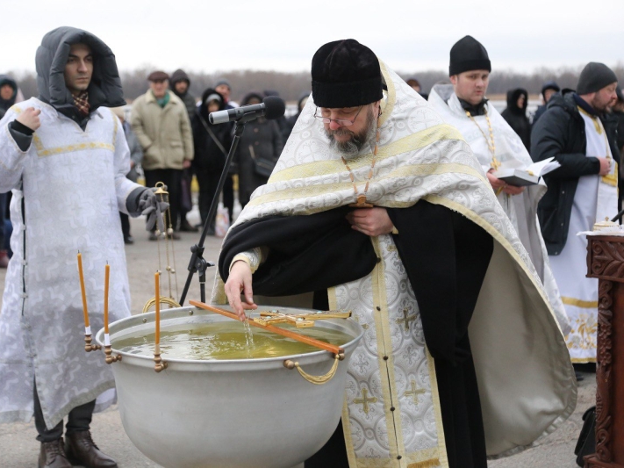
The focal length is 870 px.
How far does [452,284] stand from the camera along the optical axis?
8.91ft

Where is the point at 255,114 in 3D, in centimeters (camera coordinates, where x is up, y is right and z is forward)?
(46, -22, 338)

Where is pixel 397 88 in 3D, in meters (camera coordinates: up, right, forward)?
(0.48, 0.28, 2.89)

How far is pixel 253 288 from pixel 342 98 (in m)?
0.68

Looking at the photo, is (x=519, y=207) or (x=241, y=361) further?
(x=519, y=207)

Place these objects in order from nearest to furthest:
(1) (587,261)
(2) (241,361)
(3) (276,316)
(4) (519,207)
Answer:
(2) (241,361) → (3) (276,316) → (1) (587,261) → (4) (519,207)

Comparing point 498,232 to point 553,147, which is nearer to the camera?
point 498,232

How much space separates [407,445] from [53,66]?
7.61 ft

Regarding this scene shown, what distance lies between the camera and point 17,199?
4052 millimetres

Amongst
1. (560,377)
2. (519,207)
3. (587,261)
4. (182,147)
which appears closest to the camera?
(560,377)

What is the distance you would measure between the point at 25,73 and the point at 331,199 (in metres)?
8.68

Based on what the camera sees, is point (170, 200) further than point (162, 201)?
Yes

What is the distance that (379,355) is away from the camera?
9.21 ft

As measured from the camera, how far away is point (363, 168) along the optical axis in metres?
2.77

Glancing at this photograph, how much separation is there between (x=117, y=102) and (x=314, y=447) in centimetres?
245

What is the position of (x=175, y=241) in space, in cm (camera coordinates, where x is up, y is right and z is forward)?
(-10, -177, 1121)

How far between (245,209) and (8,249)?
8.56 m

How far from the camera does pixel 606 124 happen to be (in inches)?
237

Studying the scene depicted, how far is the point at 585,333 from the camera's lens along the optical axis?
232 inches

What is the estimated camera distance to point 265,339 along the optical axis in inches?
99.5

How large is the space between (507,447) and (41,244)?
88.4 inches

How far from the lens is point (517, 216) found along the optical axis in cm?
520

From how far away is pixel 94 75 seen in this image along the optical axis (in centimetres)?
415
